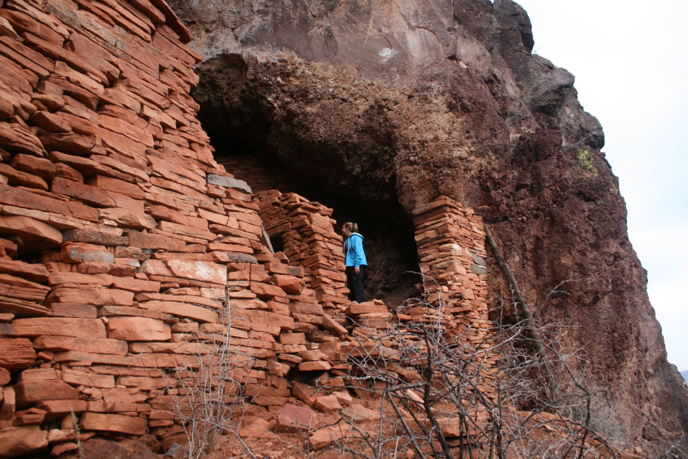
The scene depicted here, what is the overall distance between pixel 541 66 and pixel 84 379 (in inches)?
413

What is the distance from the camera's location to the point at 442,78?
7.89 metres

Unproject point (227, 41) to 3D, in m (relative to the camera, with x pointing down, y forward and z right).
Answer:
(-3.13, 7.48, -1.93)

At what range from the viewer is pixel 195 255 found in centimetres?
341

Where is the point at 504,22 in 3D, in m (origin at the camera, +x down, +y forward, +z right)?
(-4.78, 10.39, 3.71)

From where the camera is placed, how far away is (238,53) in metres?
7.39

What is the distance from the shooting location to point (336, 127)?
764 centimetres

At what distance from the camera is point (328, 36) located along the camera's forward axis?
25.7 ft

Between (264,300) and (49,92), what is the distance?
2124mm

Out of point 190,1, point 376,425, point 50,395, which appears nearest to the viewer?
point 50,395

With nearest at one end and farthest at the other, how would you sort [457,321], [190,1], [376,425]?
[376,425] → [457,321] → [190,1]

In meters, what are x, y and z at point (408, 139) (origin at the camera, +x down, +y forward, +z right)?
(-1.50, 7.48, 1.07)

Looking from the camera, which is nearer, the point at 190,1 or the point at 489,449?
the point at 489,449

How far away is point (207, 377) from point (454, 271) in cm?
433

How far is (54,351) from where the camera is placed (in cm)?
244

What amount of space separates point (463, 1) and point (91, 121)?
888 centimetres

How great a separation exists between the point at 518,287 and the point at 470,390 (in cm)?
432

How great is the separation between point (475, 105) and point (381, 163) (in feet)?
6.44

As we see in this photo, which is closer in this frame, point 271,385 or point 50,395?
point 50,395

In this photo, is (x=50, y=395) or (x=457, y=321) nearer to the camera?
(x=50, y=395)

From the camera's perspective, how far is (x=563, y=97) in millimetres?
9484

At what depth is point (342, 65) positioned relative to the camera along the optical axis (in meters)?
7.69

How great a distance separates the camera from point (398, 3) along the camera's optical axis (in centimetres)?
856
